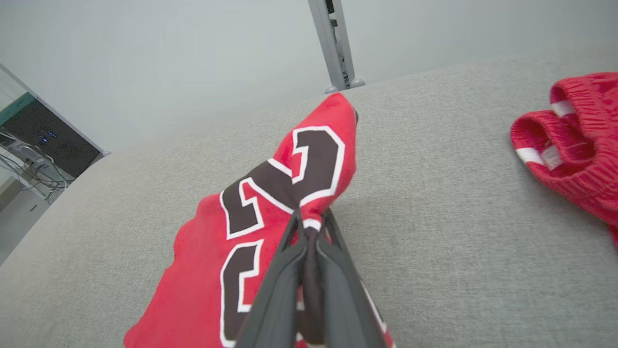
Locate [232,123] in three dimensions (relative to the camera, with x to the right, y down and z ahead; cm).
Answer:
(-13.0, -8.9, 41.5)

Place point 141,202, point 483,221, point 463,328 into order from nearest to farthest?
point 463,328, point 483,221, point 141,202

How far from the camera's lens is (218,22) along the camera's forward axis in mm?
542

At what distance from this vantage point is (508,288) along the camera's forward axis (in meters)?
0.135

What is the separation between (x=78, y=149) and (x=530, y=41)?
1.870 meters

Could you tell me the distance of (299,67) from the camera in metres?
0.599

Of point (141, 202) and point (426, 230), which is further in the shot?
point (141, 202)

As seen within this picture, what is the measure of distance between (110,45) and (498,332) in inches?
35.35

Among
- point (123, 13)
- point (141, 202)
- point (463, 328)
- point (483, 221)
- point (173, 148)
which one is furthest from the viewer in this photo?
point (123, 13)

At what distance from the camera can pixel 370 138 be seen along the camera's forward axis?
0.258 meters

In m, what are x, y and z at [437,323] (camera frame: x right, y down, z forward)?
(0.076, 0.087, 0.136)

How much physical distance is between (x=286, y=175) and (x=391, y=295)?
0.111 meters

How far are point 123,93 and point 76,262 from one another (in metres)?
0.612

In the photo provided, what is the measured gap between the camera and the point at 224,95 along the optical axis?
26.93 inches

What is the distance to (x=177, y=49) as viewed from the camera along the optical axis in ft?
1.965

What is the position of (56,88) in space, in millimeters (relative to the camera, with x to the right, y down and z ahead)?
(-791, -272, 714)

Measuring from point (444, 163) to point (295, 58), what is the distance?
49.1 cm

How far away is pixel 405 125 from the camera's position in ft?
0.840

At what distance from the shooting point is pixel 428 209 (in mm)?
182

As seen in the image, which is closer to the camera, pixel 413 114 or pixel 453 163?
pixel 453 163

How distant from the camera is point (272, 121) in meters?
0.372

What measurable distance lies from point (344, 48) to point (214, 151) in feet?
1.326

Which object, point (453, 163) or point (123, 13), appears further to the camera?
point (123, 13)
